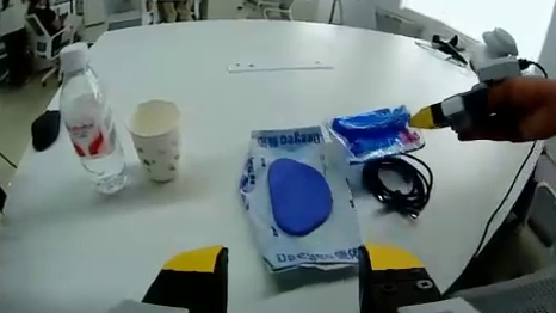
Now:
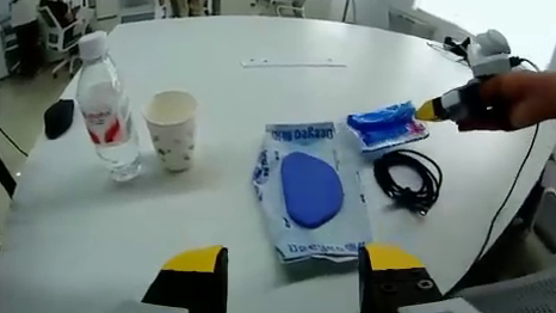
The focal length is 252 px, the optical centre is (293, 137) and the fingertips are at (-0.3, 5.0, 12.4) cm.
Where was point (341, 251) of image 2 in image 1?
[330, 258]
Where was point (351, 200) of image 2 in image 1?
[340, 205]
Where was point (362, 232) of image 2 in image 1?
[351, 238]
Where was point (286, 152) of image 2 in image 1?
[273, 158]
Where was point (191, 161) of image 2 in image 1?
[177, 172]
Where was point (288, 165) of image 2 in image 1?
[274, 172]
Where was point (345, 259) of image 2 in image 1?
[334, 267]
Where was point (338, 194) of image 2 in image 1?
[326, 200]
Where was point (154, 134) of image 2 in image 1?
[138, 145]
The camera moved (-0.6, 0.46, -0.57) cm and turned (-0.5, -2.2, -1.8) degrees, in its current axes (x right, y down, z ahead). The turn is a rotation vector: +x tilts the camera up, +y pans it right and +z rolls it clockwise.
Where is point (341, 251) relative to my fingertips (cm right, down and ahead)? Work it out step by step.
Match in image 1: (330, 258)
Lens distortion: too large to triangulate
Depth by eye ≈ 22.8 cm
Right of the camera ≈ 4.7 cm
Down from the camera ≈ 11.2 cm
From the fingertips = (right, down, depth) - fingertips = (4.7, 11.2, 22.8) - (-0.3, 5.0, 12.4) = (5.0, 6.2, 10.4) cm
Between the fingers? no
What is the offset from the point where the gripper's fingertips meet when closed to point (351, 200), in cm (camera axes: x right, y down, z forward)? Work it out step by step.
Match in image 1: (340, 205)
Lens distortion: small
With the camera's turn undone = (340, 205) rotated by (0.5, 2.2, 1.8) degrees = (348, 205)
Parallax in y = 205 - 200 = 5 px, too small to triangulate
Depth by eye ≈ 29.1 cm
Right of the camera ≈ 6.9 cm
Down from the camera ≈ 7.5 cm
From the fingertips = (right, down, depth) - fingertips = (6.9, 7.5, 29.1) - (-0.3, 5.0, 12.4) = (7.2, 2.5, 16.7) cm
Between the fingers? no
